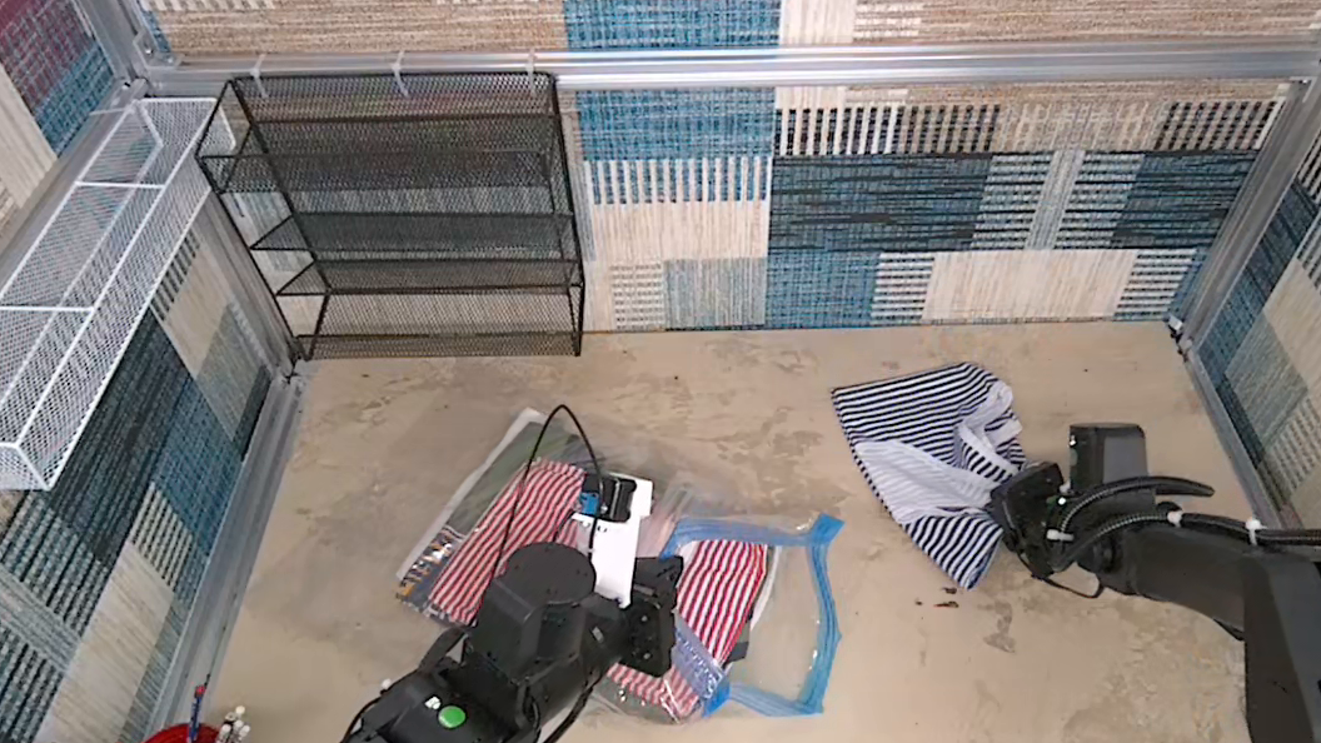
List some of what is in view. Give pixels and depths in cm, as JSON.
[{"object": "black wire mesh shelf", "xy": [369, 203], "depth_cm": 110.2}, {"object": "white wire mesh basket", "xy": [11, 405], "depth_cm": 71.7}]
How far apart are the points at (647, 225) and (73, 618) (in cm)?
71.2
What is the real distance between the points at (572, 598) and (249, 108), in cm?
68.7
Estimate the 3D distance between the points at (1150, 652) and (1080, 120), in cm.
57.0
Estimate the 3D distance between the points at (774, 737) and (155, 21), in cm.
91.3
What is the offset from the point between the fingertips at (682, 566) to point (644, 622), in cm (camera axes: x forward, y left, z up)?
-9.9, 2.5, -2.6
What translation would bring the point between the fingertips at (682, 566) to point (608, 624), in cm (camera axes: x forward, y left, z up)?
-11.1, 4.9, -2.5
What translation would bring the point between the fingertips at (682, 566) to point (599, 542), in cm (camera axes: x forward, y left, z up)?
-11.2, 5.5, 3.3
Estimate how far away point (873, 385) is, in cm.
117.0
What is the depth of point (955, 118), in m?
1.040
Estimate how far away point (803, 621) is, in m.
0.936
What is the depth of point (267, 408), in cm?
122.5
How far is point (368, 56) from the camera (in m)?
0.952
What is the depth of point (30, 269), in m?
0.753
